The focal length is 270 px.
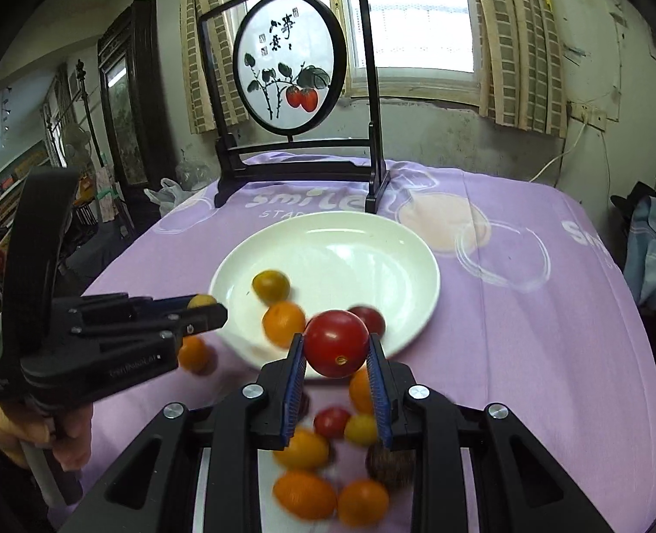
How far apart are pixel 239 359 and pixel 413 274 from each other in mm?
211

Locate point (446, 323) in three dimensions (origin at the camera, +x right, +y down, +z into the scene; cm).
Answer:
(12.1, 5.8, 25.0)

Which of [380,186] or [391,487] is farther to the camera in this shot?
[380,186]

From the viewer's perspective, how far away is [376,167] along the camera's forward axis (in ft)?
1.436

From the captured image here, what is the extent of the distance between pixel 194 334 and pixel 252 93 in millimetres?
522

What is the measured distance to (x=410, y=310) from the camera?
25.6cm

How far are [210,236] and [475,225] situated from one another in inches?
17.12

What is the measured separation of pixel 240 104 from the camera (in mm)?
997

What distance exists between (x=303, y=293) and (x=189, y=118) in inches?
47.92

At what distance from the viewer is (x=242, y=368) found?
0.790 ft

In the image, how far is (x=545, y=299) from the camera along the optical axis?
0.777 feet

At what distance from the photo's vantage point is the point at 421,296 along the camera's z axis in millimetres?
261

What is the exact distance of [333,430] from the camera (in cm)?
17.0

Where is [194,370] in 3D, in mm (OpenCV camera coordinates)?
(-136, 104, 232)

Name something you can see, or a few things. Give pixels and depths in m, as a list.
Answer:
- red tomato [335,342]: 0.104 m

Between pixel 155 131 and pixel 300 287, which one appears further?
pixel 155 131

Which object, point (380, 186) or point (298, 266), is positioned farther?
point (380, 186)

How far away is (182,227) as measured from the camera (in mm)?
481
